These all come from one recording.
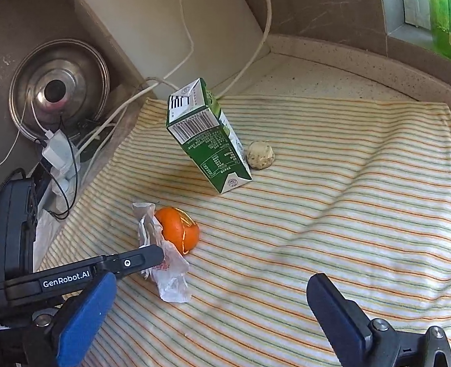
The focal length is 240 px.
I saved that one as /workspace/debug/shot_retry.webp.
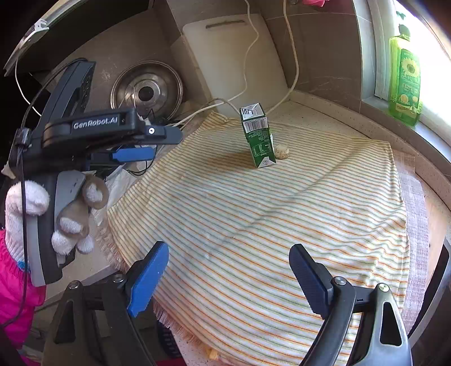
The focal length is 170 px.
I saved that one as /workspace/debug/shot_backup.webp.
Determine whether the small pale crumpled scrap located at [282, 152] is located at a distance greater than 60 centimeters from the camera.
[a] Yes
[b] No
b
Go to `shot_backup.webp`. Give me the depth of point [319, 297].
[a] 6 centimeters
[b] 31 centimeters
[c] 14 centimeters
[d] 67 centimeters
a
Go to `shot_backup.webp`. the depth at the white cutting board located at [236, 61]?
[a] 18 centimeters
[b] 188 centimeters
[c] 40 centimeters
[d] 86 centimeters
c
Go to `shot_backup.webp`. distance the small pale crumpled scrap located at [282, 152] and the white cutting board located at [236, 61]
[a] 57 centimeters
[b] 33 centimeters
b
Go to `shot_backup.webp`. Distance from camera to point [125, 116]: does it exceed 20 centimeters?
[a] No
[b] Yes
a
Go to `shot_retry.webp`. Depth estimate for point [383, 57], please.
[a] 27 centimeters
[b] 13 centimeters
a
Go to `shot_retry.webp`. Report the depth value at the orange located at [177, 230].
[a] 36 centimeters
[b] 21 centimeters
b
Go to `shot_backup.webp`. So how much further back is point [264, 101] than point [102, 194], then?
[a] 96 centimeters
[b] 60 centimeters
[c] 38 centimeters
c
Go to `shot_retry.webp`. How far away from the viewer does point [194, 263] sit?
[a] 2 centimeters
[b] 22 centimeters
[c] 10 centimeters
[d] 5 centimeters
b
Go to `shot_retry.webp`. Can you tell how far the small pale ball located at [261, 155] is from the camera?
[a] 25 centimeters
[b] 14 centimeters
a
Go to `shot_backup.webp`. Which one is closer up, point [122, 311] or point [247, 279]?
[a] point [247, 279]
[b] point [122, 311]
b
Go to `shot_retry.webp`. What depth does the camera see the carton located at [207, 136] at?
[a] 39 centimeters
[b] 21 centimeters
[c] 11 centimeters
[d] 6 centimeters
b
